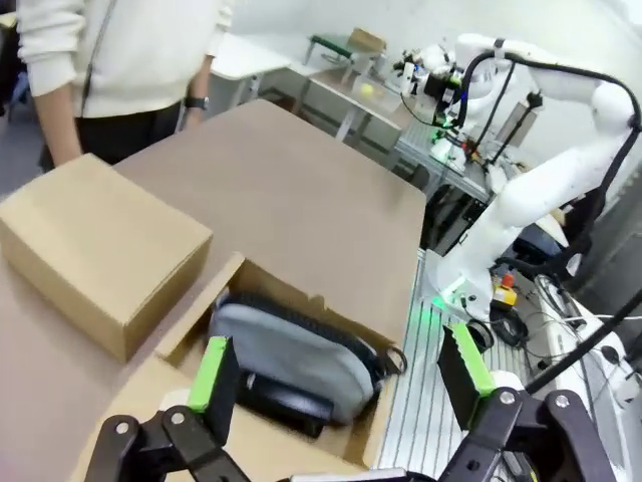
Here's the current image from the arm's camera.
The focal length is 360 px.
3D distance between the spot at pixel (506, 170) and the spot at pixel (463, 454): 240.3 centimeters.
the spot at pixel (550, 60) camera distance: 64.0 centimeters.
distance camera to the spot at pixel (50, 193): 36.5 centimeters.
